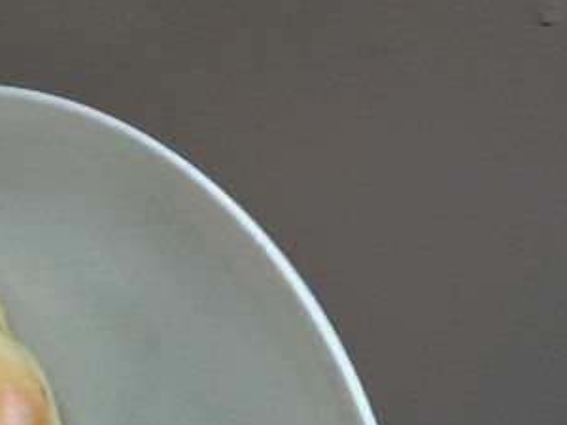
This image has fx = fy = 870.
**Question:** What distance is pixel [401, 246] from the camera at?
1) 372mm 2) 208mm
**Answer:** 2)

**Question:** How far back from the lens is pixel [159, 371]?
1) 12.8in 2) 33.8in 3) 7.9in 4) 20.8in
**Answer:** 3)

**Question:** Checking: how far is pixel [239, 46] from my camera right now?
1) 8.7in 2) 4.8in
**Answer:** 1)

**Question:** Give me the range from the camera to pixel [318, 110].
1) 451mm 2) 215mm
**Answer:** 2)

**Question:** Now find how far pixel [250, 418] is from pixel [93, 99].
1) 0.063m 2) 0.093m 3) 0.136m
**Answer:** 2)

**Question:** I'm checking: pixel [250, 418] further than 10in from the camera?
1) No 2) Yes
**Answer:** 1)

